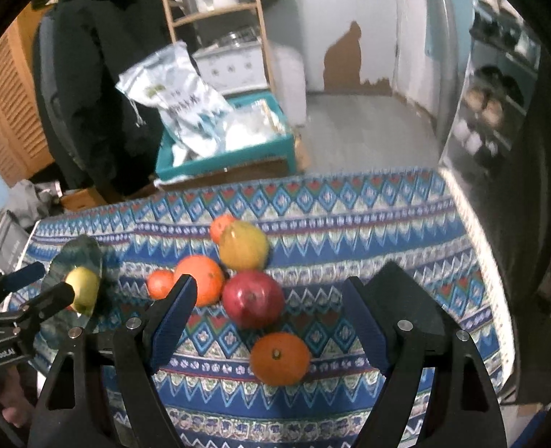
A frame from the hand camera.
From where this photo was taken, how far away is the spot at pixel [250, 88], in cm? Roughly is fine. Around 64 centimeters.
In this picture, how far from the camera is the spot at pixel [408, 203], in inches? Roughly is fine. Around 13 inches.
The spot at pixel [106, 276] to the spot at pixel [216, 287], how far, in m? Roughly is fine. Around 0.25 meters.
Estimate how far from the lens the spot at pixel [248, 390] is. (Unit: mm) Around 206 millimeters.
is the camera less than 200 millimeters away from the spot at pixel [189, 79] No.
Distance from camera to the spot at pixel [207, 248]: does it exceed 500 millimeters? No.
